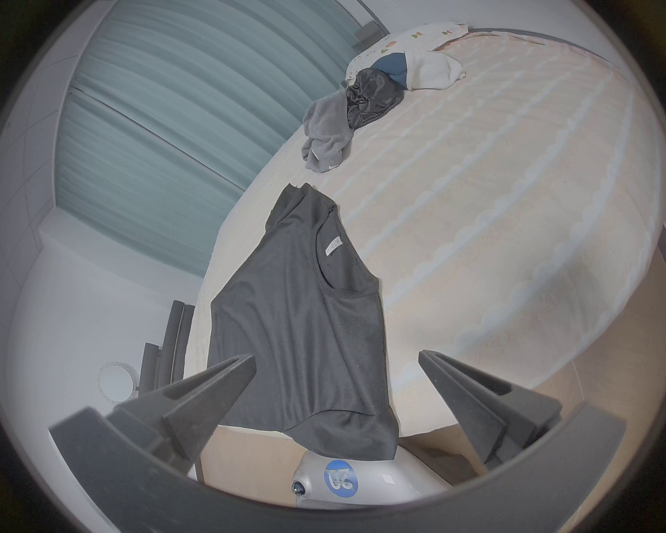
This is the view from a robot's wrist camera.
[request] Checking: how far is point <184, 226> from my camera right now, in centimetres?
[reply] roughly 163.1 cm
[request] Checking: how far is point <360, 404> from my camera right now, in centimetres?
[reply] roughly 15.2 cm
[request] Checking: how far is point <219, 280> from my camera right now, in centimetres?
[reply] roughly 71.7 cm
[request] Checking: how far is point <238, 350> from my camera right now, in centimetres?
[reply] roughly 35.9 cm
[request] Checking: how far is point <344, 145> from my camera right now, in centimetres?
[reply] roughly 37.1 cm
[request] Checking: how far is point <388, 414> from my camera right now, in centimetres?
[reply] roughly 13.5 cm
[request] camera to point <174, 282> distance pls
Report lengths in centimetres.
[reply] roughly 199.7 cm
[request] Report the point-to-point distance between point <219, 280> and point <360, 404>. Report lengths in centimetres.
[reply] roughly 78.2 cm
